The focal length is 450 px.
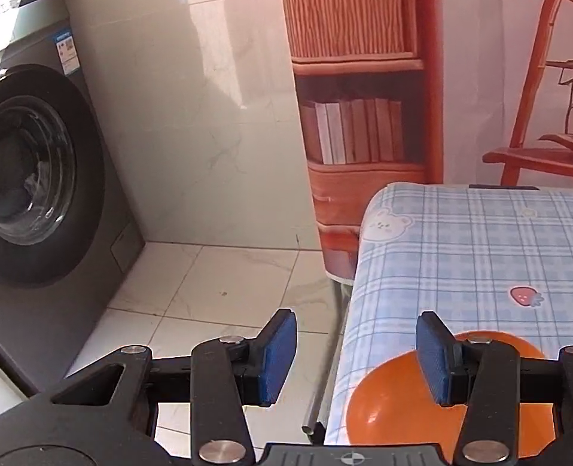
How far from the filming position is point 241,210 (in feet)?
4.058

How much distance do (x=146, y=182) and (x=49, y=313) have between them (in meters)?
0.484

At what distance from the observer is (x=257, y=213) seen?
122.9 centimetres

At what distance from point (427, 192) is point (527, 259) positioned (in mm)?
159

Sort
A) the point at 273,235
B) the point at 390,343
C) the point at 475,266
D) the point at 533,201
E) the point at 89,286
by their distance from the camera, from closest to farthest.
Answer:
the point at 390,343
the point at 475,266
the point at 533,201
the point at 89,286
the point at 273,235

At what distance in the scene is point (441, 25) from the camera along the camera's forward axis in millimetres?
513

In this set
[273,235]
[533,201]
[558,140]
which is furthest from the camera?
[273,235]

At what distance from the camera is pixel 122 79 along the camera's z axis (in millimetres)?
1069

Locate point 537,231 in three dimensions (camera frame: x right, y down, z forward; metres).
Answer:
(0.263, 0.000, 0.420)

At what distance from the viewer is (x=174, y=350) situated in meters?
1.054

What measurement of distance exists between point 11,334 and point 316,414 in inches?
27.23

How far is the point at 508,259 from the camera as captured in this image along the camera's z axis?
0.396 meters

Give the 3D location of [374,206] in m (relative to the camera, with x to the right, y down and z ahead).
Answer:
(0.106, -0.032, 0.533)

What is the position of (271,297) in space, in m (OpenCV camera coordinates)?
(-0.039, 0.166, 1.146)

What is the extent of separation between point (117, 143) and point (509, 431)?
1290 mm

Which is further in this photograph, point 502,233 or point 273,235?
point 273,235

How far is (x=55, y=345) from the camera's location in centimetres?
98.6

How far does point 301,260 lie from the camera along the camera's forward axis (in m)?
1.235

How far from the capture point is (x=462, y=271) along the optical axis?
1.300 ft

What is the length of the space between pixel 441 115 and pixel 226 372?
0.589 meters

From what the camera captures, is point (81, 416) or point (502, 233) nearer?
point (81, 416)

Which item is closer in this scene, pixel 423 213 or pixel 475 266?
pixel 475 266

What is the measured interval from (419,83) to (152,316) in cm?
90.3
